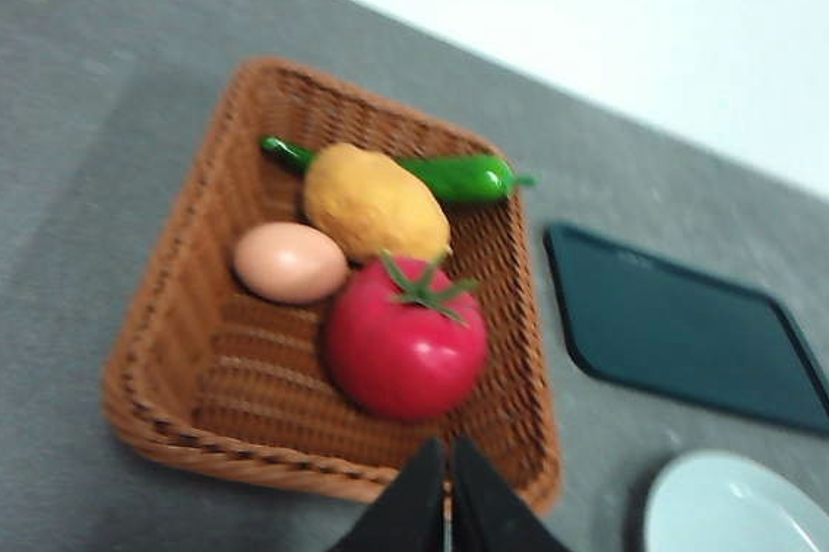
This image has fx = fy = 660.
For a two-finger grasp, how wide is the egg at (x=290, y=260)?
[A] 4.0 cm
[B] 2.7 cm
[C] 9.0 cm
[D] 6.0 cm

D

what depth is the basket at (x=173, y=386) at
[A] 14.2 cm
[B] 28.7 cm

B

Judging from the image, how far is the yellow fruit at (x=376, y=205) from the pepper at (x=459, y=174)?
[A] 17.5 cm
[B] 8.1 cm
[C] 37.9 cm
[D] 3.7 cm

B

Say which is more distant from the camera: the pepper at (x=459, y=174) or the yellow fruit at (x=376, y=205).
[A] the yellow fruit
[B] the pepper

B

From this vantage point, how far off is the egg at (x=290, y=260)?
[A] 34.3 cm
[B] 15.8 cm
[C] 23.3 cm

A

